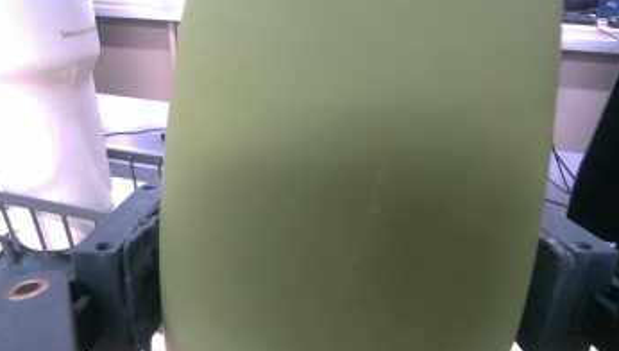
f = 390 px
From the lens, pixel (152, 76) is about 165.6 centimeters away.
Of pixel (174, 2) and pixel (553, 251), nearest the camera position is pixel (553, 251).
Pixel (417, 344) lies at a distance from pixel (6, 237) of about 35.9 centimeters.
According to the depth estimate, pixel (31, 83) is 22.9 centimeters from the camera.
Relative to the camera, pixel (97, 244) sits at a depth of 6.9 centimeters.
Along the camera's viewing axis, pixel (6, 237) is 30.3 centimeters out.
